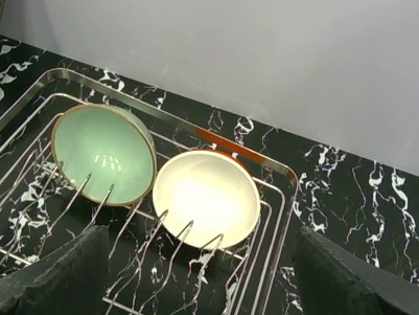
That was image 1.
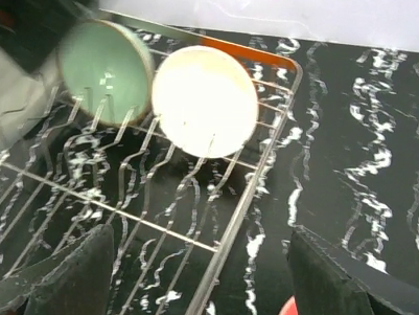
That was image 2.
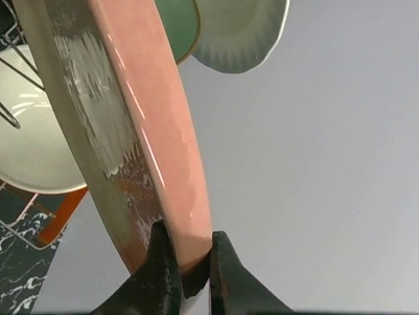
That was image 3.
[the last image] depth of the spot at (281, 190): 55.8 cm
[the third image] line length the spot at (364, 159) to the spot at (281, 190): 11.4 cm
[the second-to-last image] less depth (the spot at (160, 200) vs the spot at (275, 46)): the spot at (160, 200)
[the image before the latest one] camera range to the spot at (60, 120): 53.3 cm
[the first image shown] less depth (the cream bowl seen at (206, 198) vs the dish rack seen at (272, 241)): the cream bowl
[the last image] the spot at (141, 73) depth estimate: 8.9 cm
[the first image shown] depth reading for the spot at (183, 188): 44.6 cm
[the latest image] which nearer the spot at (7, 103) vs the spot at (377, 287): the spot at (7, 103)
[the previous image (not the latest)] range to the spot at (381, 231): 43.2 cm
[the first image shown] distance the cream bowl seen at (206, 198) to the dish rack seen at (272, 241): 12.5 cm
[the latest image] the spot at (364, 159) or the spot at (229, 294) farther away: the spot at (364, 159)
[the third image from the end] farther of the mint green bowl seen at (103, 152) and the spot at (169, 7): the spot at (169, 7)
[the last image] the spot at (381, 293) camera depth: 52.6 cm
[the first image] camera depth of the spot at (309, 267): 12.4 cm
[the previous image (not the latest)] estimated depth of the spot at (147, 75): 45.5 cm
